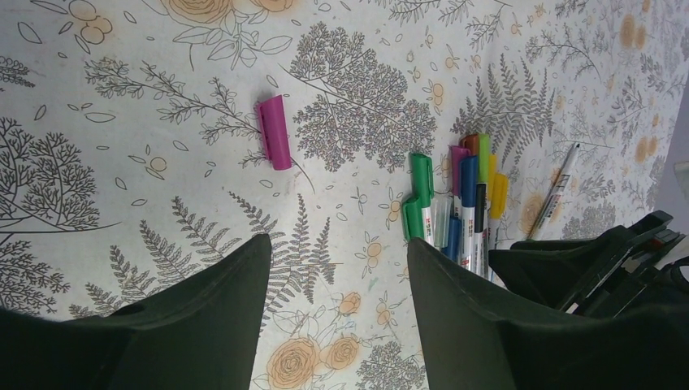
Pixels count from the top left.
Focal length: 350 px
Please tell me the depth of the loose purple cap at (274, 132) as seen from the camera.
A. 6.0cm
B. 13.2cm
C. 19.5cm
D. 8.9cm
C.

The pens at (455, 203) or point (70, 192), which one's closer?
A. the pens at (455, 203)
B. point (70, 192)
B.

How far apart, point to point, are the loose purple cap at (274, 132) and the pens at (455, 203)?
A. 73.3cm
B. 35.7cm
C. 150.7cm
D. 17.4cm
D.

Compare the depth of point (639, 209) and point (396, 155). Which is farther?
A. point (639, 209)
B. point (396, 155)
A.

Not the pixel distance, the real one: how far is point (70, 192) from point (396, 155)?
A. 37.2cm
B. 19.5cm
B.

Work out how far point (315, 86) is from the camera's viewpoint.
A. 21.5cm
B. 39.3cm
A.

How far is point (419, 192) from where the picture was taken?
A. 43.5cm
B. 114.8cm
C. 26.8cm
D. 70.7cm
C.

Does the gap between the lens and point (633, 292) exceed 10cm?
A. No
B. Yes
B.

